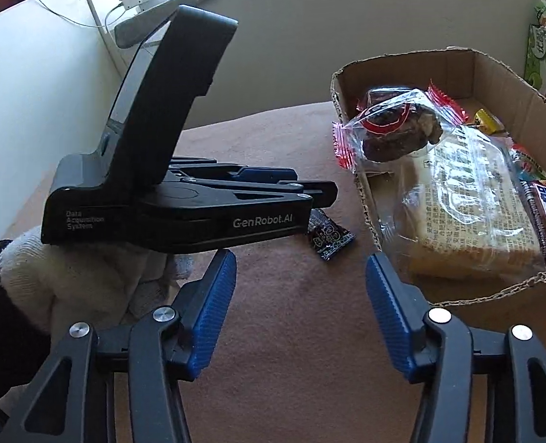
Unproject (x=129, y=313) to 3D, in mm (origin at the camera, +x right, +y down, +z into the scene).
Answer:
(-79, 52, 145)

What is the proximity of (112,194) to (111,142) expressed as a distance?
0.024 metres

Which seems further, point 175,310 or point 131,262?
point 131,262

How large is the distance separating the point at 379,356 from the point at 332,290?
5.4cm

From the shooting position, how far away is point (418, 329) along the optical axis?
0.234 feet

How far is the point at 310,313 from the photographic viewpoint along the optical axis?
0.182 meters

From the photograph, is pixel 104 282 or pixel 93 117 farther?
pixel 93 117

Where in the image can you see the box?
[513, 292]

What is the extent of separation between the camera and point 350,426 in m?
0.128

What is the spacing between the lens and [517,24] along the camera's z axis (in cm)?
43.5

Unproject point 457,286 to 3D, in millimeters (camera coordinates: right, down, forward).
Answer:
(111, 43, 155)

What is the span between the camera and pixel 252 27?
1.972 ft

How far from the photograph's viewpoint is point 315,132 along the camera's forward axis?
0.307 meters

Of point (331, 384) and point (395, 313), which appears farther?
point (331, 384)

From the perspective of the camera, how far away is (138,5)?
2.027ft

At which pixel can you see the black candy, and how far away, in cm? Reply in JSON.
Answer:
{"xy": [330, 237], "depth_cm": 21.0}

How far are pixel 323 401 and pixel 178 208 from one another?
4.98 inches

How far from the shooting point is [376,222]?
144mm

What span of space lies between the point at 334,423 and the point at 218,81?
78.7 cm
